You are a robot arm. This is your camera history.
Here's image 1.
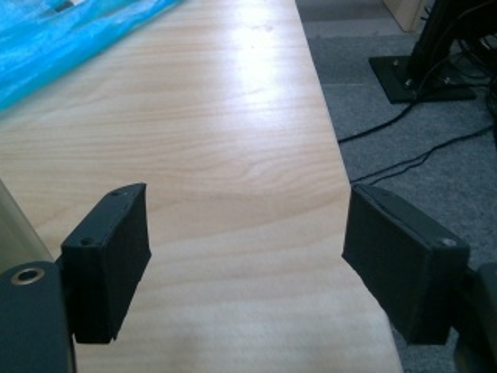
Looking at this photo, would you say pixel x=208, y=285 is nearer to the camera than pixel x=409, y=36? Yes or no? yes
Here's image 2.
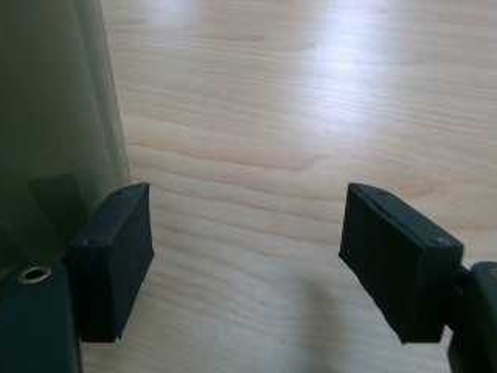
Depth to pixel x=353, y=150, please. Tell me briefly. The distance between the lens and pixel x=353, y=150 is 0.163 metres.
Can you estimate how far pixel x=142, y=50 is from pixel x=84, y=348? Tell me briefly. distance from pixel x=84, y=348 to pixel x=142, y=50 is roughly 0.174 metres
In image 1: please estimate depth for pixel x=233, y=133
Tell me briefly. Looking through the camera, pixel x=233, y=133 is about 0.205 metres away.
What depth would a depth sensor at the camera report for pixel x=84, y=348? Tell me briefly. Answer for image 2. Pixel x=84, y=348 lies at roughly 0.101 metres from the camera.
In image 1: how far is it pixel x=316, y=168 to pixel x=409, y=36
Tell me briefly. Measured in 3D, the distance from pixel x=316, y=168 to pixel x=409, y=36 is 1.683 metres.
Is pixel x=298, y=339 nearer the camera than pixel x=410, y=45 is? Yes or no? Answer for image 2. yes
